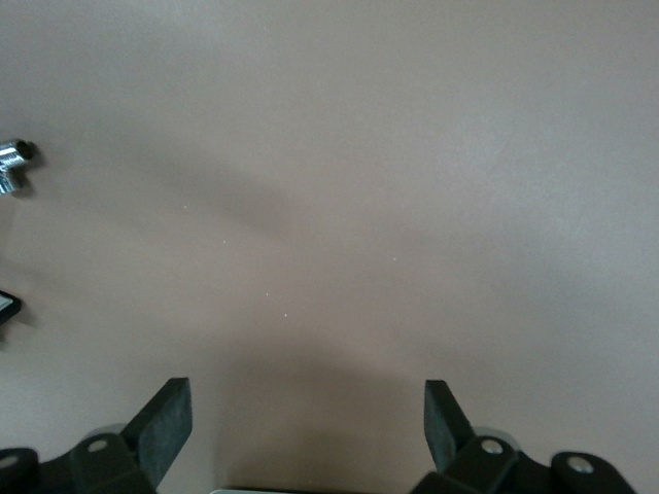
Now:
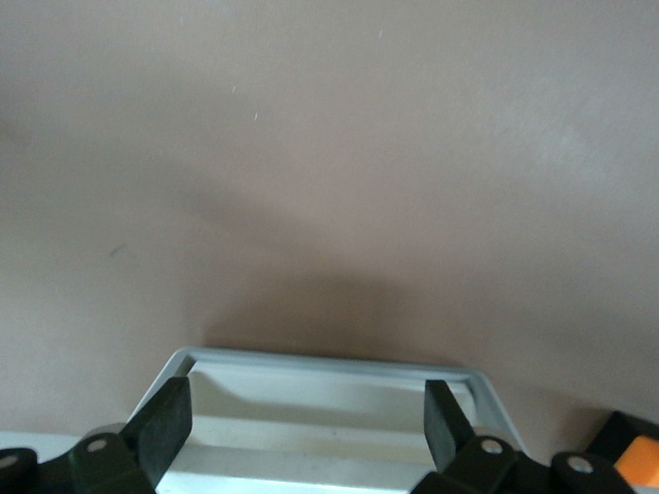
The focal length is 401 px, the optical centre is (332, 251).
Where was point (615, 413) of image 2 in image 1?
out of view
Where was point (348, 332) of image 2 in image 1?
[358, 474]
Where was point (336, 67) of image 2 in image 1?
[356, 280]
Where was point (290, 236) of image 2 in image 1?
[311, 402]
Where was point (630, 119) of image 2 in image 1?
[593, 322]
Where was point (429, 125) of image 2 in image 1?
[432, 323]
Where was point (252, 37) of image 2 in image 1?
[285, 256]
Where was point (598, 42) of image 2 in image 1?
[568, 269]
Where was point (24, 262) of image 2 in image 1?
[66, 420]
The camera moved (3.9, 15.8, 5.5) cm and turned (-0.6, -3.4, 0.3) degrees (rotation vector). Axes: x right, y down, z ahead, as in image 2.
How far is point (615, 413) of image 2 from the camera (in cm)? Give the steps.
Match in image 1: out of view, so can't triangulate
Estimated depth ≈ 37.6 cm
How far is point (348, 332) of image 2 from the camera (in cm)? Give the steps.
Match in image 1: (358, 474)
Lens distortion: small
Without the rotation = (358, 474) rotated by (0.6, 3.4, -0.3) degrees = (383, 470)
Disparity in y = 470 − 332 = 138 px
Pixels from centre = 470 − 251 = 219 px
Depth = (focal length × move down − pixels from centre × move ahead) ÷ disparity = (401 × 15.8 − 219 × 5.5) ÷ 138 = (6335.8 − 1204.5) ÷ 138 = 5131.3 ÷ 138 = 37.2 cm
